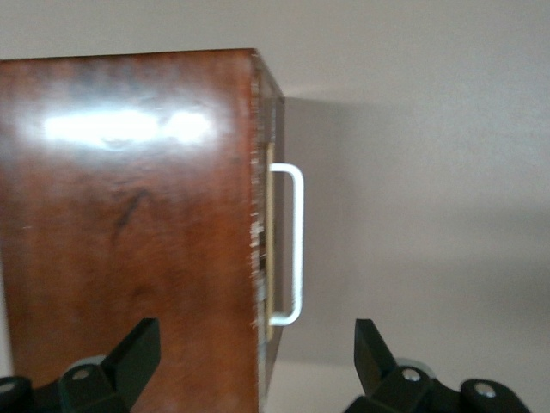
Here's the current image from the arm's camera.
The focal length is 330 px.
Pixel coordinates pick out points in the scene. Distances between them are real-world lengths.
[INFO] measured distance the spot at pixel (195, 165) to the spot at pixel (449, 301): 41.2 centimeters
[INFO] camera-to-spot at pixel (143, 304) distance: 30.5 centimeters
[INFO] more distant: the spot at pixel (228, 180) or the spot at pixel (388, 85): the spot at pixel (388, 85)
